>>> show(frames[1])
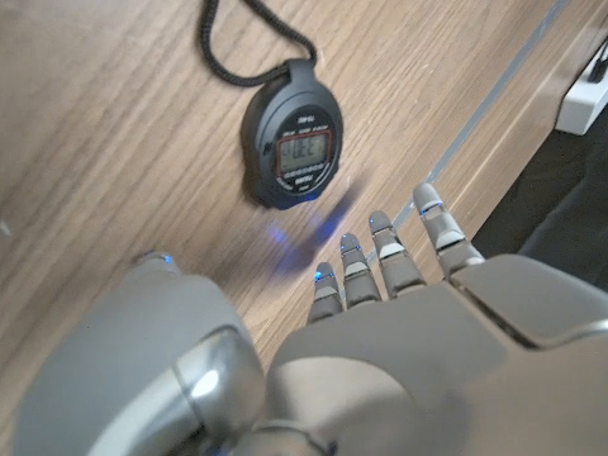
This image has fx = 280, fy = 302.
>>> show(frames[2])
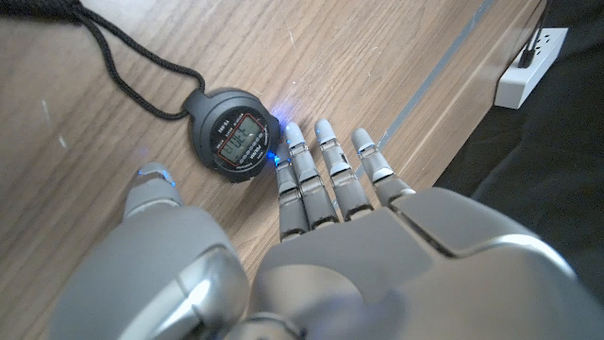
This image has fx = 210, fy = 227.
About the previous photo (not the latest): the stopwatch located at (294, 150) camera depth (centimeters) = 14.6
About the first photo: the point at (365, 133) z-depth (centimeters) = 19.7
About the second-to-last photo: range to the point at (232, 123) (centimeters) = 14.0
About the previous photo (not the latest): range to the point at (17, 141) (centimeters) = 10.1
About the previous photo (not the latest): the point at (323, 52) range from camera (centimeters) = 15.1
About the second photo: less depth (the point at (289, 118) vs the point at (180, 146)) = point at (180, 146)
